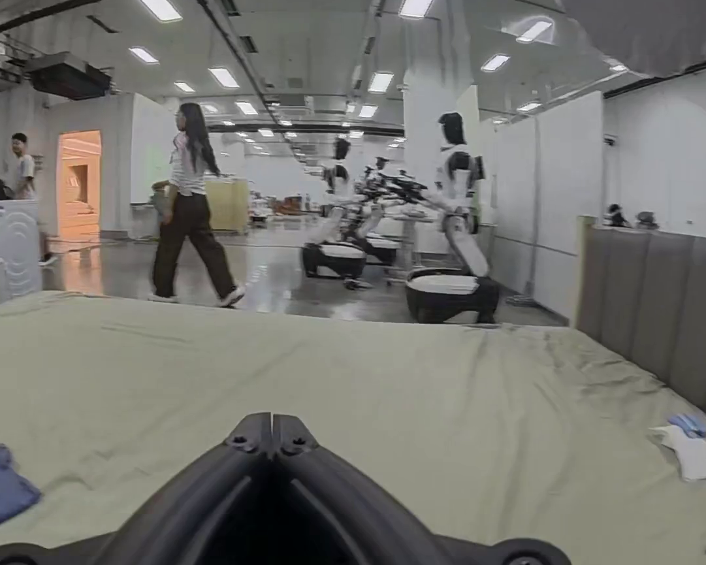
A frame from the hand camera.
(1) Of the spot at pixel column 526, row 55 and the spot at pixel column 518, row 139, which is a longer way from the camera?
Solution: spot at pixel column 526, row 55
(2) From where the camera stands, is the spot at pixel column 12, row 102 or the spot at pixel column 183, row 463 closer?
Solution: spot at pixel column 183, row 463
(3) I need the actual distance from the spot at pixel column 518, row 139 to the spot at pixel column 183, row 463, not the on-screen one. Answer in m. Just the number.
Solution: 4.13
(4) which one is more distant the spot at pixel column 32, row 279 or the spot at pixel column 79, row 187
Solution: spot at pixel column 79, row 187
